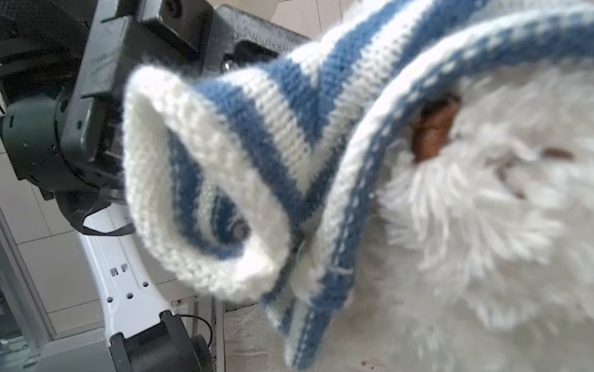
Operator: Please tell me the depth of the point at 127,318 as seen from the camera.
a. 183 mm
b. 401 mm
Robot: b
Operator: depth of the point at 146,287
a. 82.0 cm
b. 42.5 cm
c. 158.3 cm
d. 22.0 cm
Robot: b
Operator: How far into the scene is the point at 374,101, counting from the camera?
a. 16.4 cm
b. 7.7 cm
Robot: b
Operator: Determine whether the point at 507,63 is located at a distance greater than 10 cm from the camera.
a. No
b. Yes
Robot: a
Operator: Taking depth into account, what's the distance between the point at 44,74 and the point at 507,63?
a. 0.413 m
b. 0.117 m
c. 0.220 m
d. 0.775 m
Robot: c
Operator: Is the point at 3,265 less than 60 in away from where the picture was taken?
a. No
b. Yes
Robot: b
